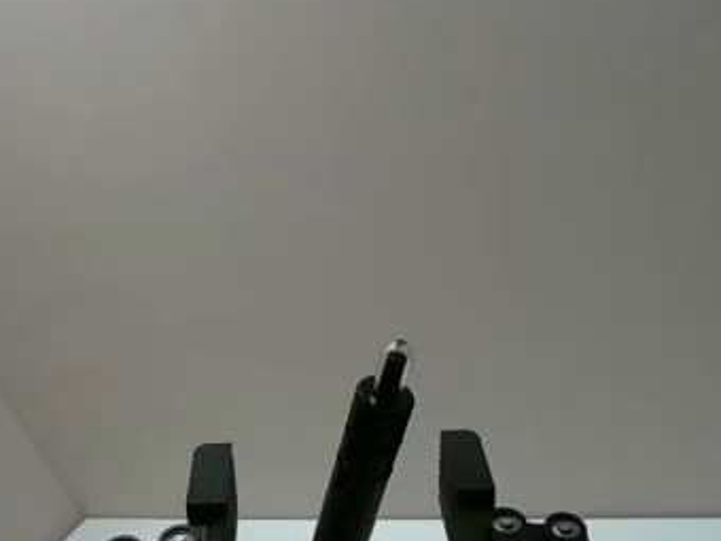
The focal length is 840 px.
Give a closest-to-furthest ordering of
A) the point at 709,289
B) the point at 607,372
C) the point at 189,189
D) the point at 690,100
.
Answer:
the point at 690,100, the point at 709,289, the point at 607,372, the point at 189,189

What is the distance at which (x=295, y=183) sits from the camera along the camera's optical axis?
59.9cm

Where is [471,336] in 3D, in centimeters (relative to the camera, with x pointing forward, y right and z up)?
(59.8, 7.8, -4.6)

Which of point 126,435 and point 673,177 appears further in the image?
point 126,435

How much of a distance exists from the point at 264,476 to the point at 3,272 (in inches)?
13.33

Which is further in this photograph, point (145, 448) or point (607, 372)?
point (145, 448)

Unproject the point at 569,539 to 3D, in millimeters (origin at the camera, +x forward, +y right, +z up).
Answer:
(161, 39, -50)

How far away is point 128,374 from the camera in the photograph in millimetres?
824

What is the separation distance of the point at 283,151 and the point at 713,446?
1.133 feet

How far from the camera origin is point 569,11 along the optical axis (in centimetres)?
45.2

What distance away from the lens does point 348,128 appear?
556 millimetres

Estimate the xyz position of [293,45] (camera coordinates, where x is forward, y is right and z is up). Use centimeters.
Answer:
(54.1, -4.4, 14.8)

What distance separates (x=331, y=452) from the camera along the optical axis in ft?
2.399

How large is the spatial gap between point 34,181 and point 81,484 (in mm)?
425

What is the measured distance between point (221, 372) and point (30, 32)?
12.97 inches

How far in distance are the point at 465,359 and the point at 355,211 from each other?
13.4cm

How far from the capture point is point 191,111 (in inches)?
23.95

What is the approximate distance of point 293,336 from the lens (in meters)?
0.681

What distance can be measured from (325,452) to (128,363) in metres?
0.222

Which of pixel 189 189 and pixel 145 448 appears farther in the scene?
pixel 145 448

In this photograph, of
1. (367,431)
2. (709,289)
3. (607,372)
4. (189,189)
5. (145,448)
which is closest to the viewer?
(367,431)

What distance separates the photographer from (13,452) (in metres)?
0.949

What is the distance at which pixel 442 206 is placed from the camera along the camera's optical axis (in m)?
0.554
